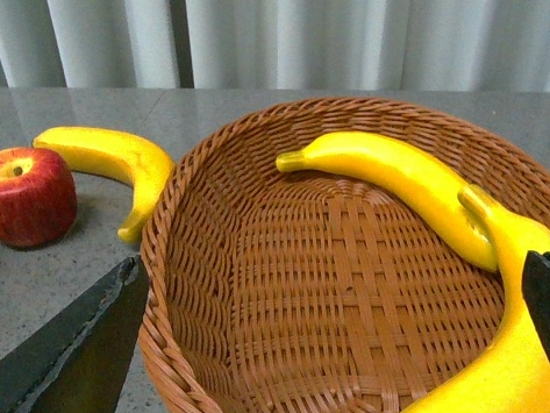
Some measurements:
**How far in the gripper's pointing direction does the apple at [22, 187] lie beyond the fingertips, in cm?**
18.9

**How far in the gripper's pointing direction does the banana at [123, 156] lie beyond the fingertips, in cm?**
26.5

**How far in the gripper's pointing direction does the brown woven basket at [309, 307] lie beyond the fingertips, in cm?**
12.2

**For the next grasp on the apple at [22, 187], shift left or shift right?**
left

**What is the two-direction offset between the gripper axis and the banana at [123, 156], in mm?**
left: 144 and down: 122

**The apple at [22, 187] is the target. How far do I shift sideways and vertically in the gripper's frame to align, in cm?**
left: 18.8 and down: 10.5

